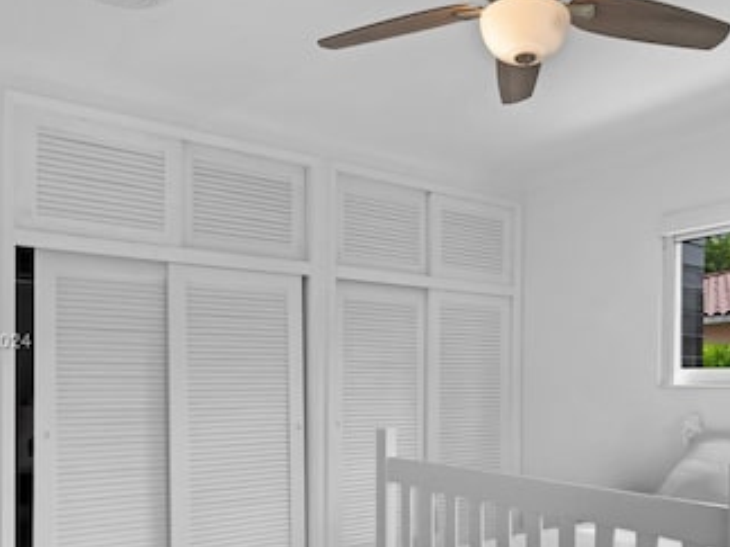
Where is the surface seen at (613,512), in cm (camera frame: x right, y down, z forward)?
(57, 55, 164)

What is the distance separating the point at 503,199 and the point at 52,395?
2.69 meters

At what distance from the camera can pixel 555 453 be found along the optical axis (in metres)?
4.24

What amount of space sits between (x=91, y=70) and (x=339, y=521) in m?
2.34

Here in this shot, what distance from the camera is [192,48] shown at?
3041mm

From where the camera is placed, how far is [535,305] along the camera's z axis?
450 centimetres

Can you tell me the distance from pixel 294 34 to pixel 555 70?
104cm

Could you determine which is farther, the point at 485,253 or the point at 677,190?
the point at 485,253

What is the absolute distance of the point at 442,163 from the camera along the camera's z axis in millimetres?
4324

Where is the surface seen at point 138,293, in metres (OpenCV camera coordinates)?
(-0.97, 0.10, 3.46)

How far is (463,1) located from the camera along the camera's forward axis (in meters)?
2.55

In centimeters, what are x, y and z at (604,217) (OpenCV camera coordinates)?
(134, -31, 408)

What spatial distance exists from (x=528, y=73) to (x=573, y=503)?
127 centimetres

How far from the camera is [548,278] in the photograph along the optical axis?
4.41 m

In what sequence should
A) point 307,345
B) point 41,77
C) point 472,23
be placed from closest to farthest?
point 472,23
point 41,77
point 307,345

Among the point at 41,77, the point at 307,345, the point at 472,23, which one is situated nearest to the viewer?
the point at 472,23

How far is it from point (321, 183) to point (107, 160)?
3.28 feet

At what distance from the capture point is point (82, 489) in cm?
322

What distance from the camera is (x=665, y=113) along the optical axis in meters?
3.42

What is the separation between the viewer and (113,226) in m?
3.38

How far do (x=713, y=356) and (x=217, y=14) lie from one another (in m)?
2.71

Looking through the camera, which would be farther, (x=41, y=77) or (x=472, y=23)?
(x=41, y=77)

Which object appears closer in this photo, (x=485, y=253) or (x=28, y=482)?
(x=28, y=482)
